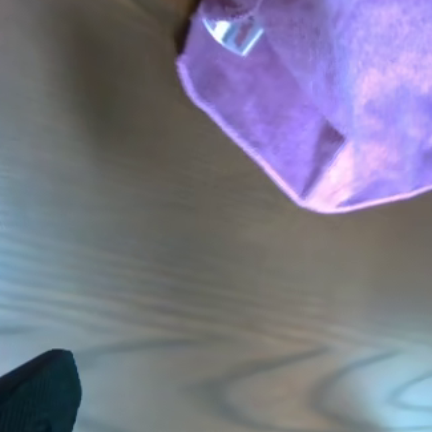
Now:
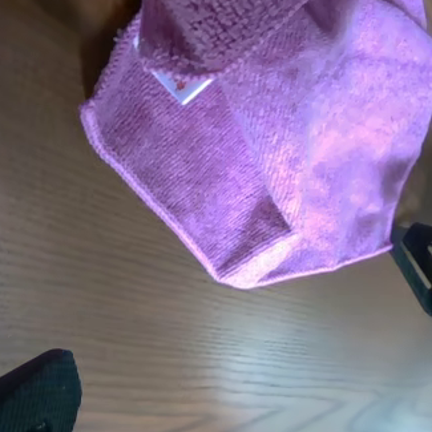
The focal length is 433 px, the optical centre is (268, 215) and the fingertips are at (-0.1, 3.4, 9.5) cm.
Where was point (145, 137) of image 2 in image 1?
[224, 90]
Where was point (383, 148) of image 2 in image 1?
[426, 82]
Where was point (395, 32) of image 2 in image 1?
out of view
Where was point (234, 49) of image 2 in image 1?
out of view
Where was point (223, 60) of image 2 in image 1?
out of view
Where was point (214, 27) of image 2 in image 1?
out of view
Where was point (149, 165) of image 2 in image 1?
[231, 111]
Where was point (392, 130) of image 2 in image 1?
[429, 63]
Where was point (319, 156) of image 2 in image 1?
[366, 93]
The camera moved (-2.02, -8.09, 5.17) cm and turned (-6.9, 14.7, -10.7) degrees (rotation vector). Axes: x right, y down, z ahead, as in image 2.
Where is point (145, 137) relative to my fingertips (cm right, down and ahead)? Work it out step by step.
Same point in image 1: (224, 90)
Lens distortion: small
Corrected for the turn = (224, 90) rotated by (6.9, -14.7, 10.7) degrees = (134, 5)
Parallax in y = 5 - 137 = -132 px
Pixels from centre = 5 - 215 = -210 px
Depth = (focal length * move down - pixels from centre * move ahead) / parallax = (433 * (-8.09) - (-210) * 5.17) / (-132) = (-3502.97 - (-1085.7)) / (-132) = -2417.27 / (-132) = 18.3 cm
Right of the camera = (x - centre x) * depth / focal length = (145 - 268) * 18.3 / 433 = -5.2 cm
Down from the camera = (y - centre y) * depth / focal length = (137 - 215) * 18.3 / 433 = -3.3 cm
From the fingertips = (right, down, depth) - fingertips = (-5.2, -3.3, 18.3) - (-0.1, 3.4, 9.5) = (-5.1, -6.7, 8.8) cm
Between the fingers? no
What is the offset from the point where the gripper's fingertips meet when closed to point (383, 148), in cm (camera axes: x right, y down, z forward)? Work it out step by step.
Same point in image 1: (426, 82)
Lens distortion: small
Corrected for the turn = (426, 82) rotated by (6.9, -14.7, 10.7) degrees = (338, 55)
Parallax in y = 55 - 148 = -93 px
Pixels from centre = 55 - 215 = -160 px
Depth = (focal length * move down - pixels from centre * move ahead) / parallax = (433 * (-8.09) - (-160) * 5.17) / (-93) = (-3502.97 - (-827.2)) / (-93) = -2675.77 / (-93) = 28.8 cm
Right of the camera = (x - centre x) * depth / focal length = (383 - 268) * 28.8 / 433 = 7.6 cm
Down from the camera = (y - centre y) * depth / focal length = (148 - 215) * 28.8 / 433 = -4.5 cm
From the fingertips = (right, down, depth) - fingertips = (7.6, -4.5, 28.8) - (-0.1, 3.4, 9.5) = (7.7, -7.9, 19.3) cm
Between the fingers? no
